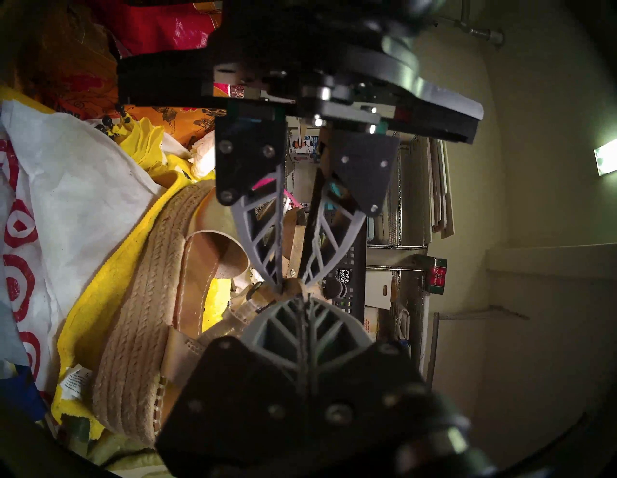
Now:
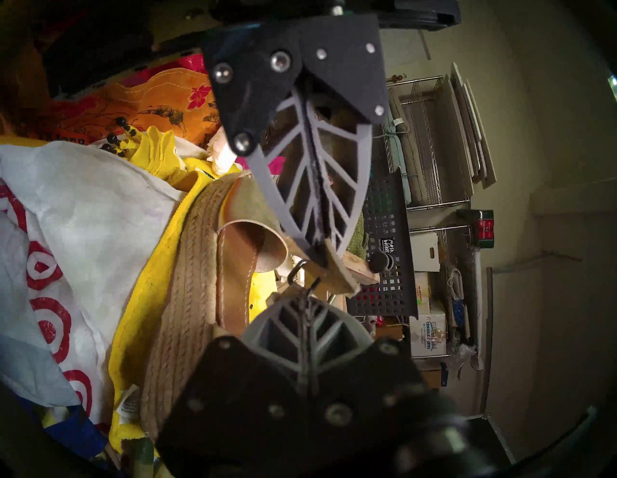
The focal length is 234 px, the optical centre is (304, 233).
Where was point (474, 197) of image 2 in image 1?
[431, 245]
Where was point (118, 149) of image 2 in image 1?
[109, 132]
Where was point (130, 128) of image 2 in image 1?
[126, 115]
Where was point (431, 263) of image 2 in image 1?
[383, 301]
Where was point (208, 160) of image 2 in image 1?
[190, 161]
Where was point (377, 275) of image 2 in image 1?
[330, 301]
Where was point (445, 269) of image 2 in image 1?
[395, 308]
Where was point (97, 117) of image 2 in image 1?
[99, 98]
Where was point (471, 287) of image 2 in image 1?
[417, 329]
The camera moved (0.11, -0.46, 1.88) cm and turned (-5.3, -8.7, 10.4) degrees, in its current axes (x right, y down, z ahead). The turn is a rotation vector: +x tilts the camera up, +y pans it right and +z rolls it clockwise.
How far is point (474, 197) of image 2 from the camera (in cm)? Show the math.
Same point in image 1: (431, 245)
Lens distortion: too large to triangulate
Estimated depth ≈ 219.6 cm
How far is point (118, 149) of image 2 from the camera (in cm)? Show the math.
Same point in image 1: (109, 132)
Lens distortion: too large to triangulate
Estimated depth ≈ 18.2 cm
